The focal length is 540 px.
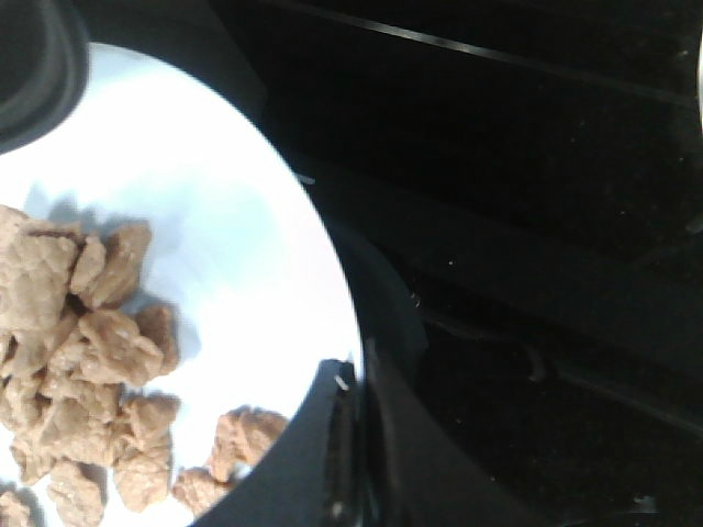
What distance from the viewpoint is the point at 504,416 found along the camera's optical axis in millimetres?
169

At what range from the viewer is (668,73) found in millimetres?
177

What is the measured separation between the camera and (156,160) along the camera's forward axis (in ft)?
0.452

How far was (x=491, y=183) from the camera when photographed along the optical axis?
0.607 feet

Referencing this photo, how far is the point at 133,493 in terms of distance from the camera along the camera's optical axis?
147 millimetres

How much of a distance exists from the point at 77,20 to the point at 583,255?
155 millimetres

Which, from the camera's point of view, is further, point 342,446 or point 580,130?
point 580,130

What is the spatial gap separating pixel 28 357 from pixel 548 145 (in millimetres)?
167

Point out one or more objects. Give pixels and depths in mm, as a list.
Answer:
- meat (77, 362): 142 mm
- plate (219, 219): 136 mm

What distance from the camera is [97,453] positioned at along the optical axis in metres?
0.146

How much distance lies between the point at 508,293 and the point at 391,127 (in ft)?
0.237

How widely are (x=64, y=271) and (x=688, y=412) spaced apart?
0.586ft

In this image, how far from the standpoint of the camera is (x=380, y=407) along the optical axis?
0.297 ft

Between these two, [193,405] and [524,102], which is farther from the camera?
[524,102]

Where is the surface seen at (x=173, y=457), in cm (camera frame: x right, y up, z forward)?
(-4.8, -5.7, 15.0)

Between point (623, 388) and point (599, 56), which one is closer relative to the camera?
point (623, 388)

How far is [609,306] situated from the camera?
0.169 metres

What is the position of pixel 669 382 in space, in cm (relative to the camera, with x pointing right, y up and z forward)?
(9.5, -3.9, 16.1)
